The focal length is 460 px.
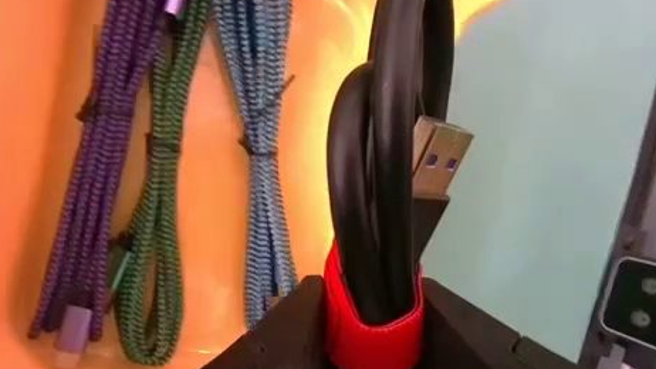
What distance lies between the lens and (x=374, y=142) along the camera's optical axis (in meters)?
0.08

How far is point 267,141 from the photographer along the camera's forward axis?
200mm

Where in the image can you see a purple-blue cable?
(98, 169)

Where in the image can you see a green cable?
(161, 197)

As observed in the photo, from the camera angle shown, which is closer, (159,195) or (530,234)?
(159,195)

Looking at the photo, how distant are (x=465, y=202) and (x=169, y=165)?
0.17m

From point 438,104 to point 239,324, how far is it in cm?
15.4

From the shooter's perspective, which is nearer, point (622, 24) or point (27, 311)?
point (27, 311)

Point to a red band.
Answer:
[374,344]

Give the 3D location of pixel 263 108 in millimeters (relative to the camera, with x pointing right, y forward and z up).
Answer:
(-28, 199, 32)

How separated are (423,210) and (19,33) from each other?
5.59 inches

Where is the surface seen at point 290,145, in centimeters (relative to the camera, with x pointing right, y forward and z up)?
(-1.8, 22.7, 1.9)

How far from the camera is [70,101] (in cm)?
18.8

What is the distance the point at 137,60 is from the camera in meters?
0.18

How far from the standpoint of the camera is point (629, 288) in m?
0.26

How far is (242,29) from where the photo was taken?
0.632 feet

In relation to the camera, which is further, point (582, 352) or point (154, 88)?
point (582, 352)

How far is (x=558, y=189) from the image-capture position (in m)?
0.29

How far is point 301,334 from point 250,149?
14.0 cm

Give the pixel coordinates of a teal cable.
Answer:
(261, 169)

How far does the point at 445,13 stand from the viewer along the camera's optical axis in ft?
0.33
